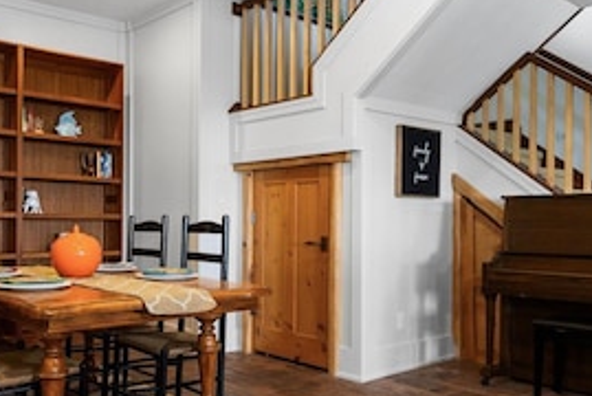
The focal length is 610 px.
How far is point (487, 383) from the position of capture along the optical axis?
12.9 ft

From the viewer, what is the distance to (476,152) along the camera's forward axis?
477 centimetres

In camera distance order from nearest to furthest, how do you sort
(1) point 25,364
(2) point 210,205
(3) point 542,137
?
(1) point 25,364, (2) point 210,205, (3) point 542,137

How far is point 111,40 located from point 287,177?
2084 mm

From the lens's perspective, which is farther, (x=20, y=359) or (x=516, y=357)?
(x=516, y=357)

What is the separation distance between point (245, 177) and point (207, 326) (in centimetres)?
230

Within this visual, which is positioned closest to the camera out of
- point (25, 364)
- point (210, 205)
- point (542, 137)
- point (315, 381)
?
point (25, 364)

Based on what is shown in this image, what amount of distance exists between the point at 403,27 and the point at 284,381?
2.28 metres

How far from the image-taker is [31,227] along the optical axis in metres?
4.63

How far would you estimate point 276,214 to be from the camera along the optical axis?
15.0 feet

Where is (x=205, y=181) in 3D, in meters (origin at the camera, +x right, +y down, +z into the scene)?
(-0.71, -0.12, 4.53)

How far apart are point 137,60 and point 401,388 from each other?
3.38 metres

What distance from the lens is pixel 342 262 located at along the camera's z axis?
4080mm

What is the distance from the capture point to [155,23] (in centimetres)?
498

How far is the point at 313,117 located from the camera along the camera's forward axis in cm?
426

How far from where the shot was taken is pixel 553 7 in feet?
13.7

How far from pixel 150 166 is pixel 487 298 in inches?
108

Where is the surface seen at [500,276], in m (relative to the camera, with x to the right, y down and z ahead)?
(1.20, 0.48, 3.83)

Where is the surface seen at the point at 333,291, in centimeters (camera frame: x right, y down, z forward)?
(22, 63, 408)

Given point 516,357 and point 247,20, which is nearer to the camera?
point 516,357

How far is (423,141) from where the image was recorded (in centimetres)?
441

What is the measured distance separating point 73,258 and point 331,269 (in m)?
1.89

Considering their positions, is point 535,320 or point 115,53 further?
point 115,53
